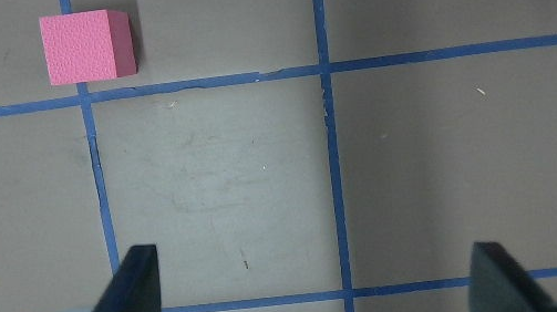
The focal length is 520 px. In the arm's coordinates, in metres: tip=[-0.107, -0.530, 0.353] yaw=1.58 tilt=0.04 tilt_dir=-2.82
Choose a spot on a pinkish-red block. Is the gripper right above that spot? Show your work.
Pinkish-red block: at (86, 47)
Where the gripper would land: (301, 105)
Gap right in the image ~ -0.184 m
Gap up in the image ~ 0.061 m
Image right, in the arm's axes = (cos(yaw), sin(yaw)) = (cos(1.58), sin(1.58)) = (-0.009, 1.000)
Image up, in the arm's axes = (-sin(yaw), cos(yaw)) = (-1.000, -0.009)
Move = gap right * image right + gap up * image up = -0.184 * (-0.009, 1.000) + 0.061 * (-1.000, -0.009) = (-0.059, -0.185) m
Goal = tip + move = (-0.107, -0.530) + (-0.059, -0.185) = (-0.166, -0.715) m
Distance to move = sqrt((-0.059)**2 + (-0.185)**2) = 0.194 m
Lined up (within 0.02 m)? 0.194 >= 0.02, so no
